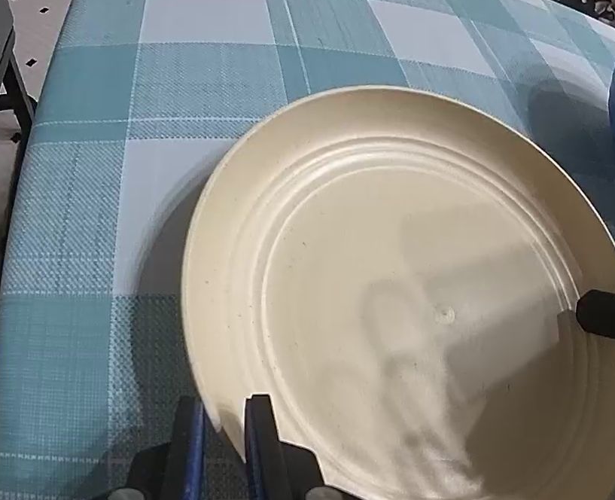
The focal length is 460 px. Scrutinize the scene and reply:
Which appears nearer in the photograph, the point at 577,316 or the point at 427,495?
the point at 427,495

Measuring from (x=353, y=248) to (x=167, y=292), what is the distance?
73mm

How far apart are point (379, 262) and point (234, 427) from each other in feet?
0.29

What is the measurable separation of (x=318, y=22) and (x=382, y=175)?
0.13 meters

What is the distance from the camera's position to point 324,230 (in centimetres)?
18.1

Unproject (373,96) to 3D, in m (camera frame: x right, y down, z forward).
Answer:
(0.031, -0.068, 0.198)

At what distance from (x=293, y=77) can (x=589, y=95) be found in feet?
0.84

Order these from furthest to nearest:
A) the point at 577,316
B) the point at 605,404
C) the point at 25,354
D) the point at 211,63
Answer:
the point at 211,63
the point at 577,316
the point at 605,404
the point at 25,354

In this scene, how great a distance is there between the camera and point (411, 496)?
0.460 ft

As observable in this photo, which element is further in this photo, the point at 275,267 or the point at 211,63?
the point at 211,63

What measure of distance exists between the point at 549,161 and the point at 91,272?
0.21 metres

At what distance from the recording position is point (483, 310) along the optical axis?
183 millimetres

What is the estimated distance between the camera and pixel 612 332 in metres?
0.17

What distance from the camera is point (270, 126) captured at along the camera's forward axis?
175 millimetres

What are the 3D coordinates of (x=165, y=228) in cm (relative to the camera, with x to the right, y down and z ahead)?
(-5.4, -0.9, 17.2)

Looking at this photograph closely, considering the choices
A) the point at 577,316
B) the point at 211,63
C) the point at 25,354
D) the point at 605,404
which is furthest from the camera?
the point at 211,63

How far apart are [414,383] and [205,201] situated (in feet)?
0.32

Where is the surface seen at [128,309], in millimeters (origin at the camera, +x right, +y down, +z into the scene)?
(-63, 21, 153)

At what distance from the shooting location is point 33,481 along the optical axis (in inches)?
4.56

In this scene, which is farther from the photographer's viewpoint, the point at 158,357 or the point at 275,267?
the point at 275,267

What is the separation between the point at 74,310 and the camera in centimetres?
14.8

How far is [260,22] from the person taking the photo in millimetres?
254

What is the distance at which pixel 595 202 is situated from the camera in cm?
24.5
